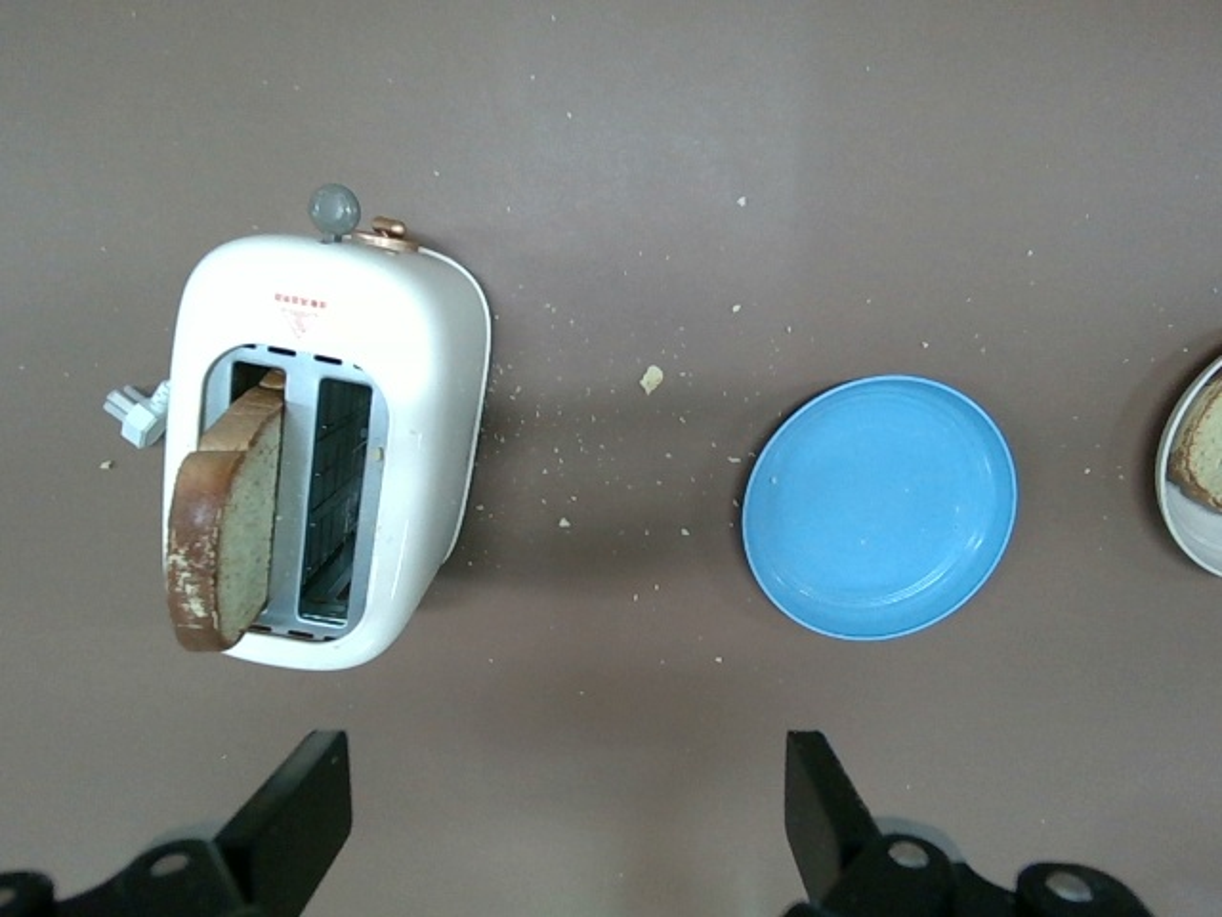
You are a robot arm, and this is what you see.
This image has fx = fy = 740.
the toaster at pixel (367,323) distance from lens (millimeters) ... 343
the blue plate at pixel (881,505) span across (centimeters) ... 19.6
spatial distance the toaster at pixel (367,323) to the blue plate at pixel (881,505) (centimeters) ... 38.2
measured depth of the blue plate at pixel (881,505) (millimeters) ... 544
